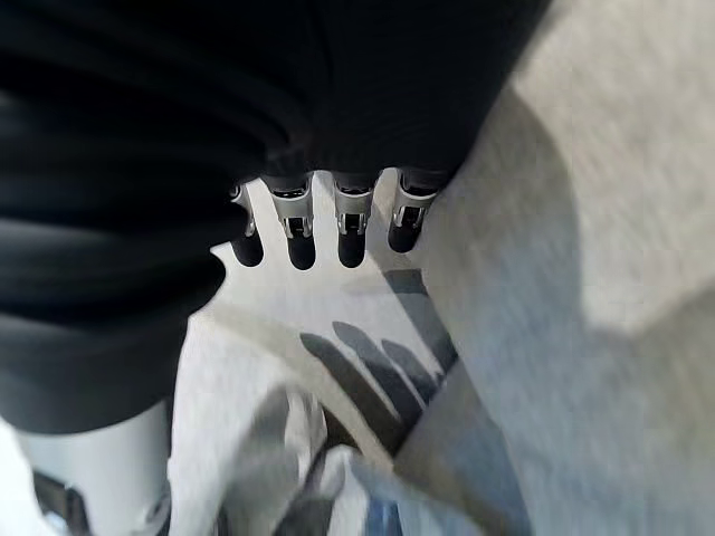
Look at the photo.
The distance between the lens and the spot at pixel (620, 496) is 10.1 centimeters.
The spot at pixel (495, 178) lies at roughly 11.9 centimeters from the camera.
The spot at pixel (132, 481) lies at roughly 8.9 centimeters from the camera.
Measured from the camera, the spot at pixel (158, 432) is 8.5 centimeters away.
